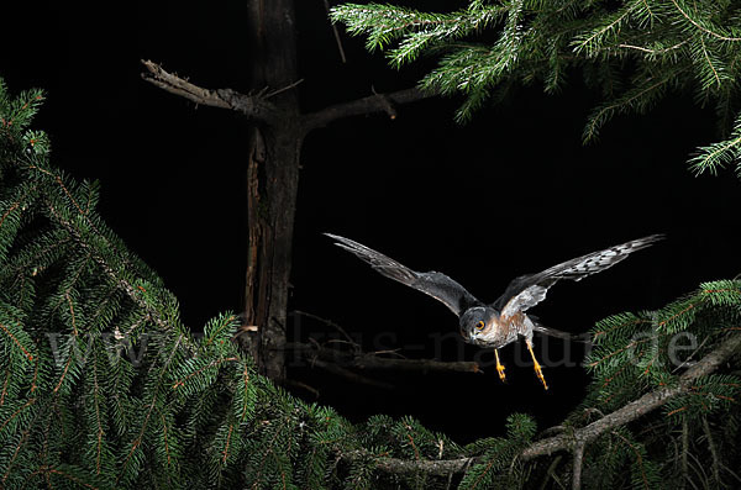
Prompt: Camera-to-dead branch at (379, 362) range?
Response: 6.3 feet.

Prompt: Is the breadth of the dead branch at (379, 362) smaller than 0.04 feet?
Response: Nope.

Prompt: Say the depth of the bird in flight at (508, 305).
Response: 5.1 feet.

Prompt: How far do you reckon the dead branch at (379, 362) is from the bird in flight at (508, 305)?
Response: 1.5 feet.

